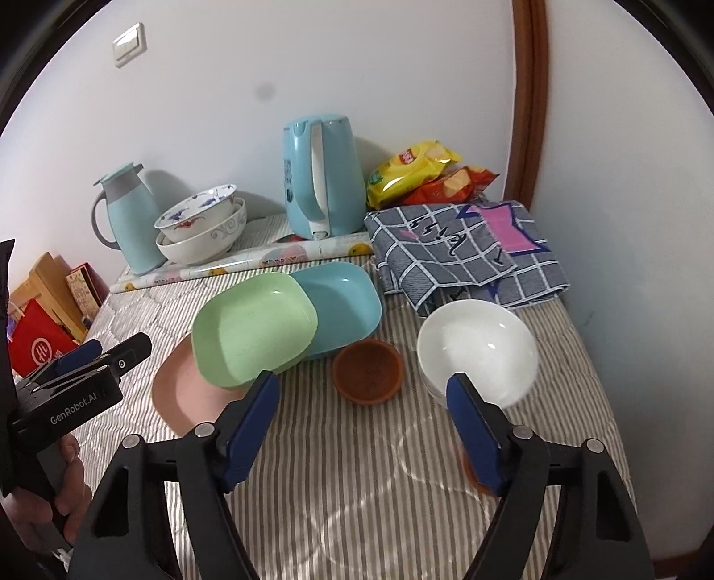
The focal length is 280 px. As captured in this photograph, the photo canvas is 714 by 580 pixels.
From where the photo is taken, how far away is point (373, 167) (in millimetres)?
523

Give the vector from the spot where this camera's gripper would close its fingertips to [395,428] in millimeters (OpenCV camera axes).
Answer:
(31, 87, 123)

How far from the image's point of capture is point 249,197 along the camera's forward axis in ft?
1.77

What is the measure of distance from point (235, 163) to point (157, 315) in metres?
0.34

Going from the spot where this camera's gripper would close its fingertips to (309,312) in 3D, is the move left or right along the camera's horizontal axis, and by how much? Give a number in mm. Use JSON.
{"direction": "left", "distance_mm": 57}

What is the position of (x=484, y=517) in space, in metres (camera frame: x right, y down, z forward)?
(0.113, 0.197, 0.178)

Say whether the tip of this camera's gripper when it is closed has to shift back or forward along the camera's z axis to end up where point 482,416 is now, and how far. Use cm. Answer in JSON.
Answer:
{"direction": "back", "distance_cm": 4.8}

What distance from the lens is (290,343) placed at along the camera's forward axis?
284 millimetres

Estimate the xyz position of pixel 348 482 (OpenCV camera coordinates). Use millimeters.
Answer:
(-13, 167, 218)

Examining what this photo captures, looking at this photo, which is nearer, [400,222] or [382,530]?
[382,530]

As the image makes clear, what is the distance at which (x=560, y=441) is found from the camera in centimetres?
21.2

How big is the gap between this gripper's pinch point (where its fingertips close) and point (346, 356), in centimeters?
15.7

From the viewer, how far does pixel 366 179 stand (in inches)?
20.76

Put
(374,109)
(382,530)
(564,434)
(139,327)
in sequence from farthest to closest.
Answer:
(374,109), (139,327), (564,434), (382,530)

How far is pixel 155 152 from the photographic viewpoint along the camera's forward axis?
41.4cm

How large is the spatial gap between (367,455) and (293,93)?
22.92 inches

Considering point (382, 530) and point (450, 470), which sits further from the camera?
point (450, 470)

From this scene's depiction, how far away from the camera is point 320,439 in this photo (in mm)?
249

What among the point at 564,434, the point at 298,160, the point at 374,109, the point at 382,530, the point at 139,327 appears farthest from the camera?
the point at 374,109

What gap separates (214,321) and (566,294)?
629 mm

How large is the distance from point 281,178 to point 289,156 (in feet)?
0.53

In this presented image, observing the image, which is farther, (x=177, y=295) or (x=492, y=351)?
(x=177, y=295)

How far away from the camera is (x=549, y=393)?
0.827ft

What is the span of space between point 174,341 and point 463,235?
1.522 ft

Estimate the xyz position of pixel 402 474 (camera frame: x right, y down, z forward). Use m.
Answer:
(0.037, 0.160, 0.220)

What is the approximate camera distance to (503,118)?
17.36 inches

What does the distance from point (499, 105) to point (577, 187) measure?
9.40 inches
